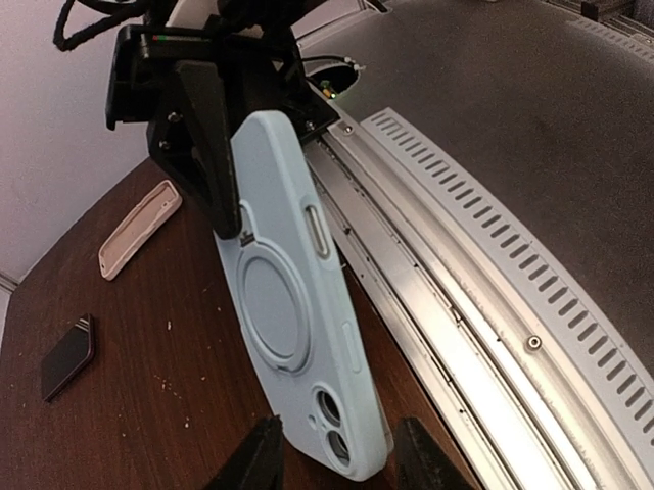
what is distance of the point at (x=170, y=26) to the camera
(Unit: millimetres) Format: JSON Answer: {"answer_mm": 126}
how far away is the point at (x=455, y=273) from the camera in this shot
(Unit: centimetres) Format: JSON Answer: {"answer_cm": 23.7}
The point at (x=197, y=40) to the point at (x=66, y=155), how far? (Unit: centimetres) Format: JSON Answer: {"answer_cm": 58.5}
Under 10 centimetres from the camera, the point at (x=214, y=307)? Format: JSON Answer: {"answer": false}
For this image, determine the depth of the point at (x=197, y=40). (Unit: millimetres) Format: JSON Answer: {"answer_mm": 130}
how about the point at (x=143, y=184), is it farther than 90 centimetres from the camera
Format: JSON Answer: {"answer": false}
